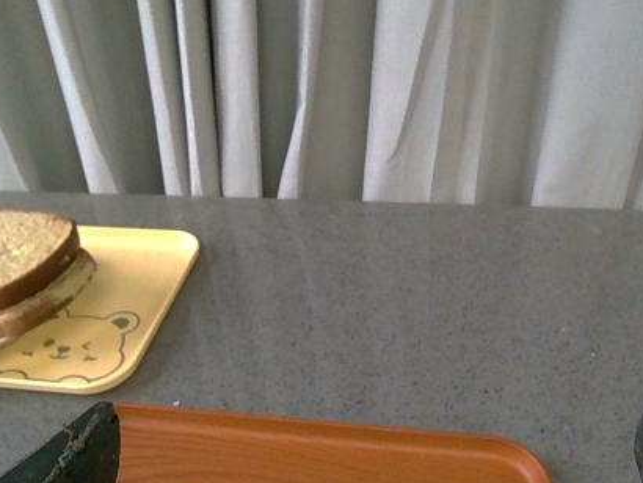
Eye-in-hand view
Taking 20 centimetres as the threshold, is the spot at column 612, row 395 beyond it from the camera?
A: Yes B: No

A

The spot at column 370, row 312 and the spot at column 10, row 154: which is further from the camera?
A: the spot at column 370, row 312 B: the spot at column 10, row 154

B

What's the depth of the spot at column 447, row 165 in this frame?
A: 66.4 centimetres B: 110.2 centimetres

A

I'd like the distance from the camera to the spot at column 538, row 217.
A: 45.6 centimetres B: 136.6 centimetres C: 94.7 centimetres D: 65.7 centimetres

D

